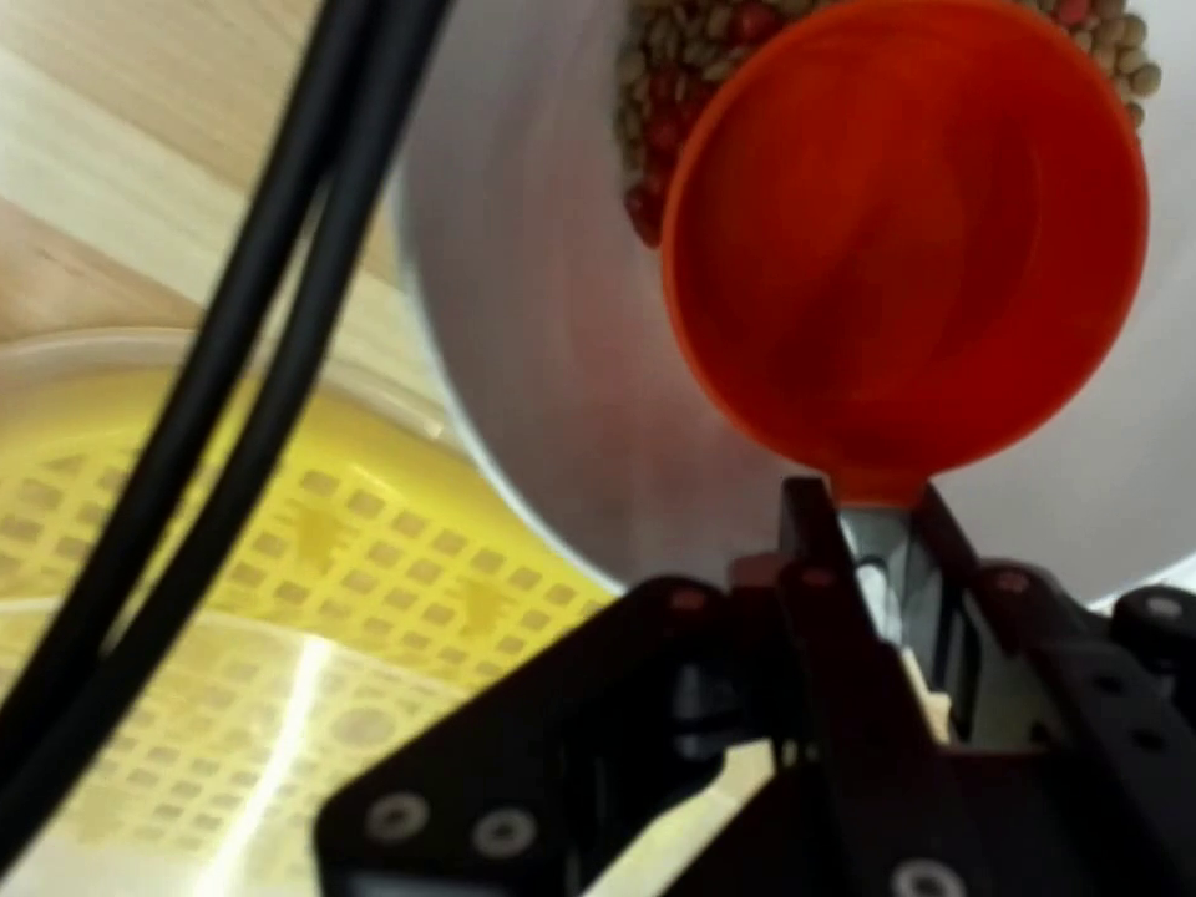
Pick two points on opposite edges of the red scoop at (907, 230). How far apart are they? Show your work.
Actual span ≈ 8.2 cm
Edge pixels: (715, 401), (1095, 64)
Span in the image = √((1095 - 715)² + (401 - 64)²) = 508 px
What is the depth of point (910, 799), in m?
0.078
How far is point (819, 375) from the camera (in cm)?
19.3
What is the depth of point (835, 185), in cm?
17.8
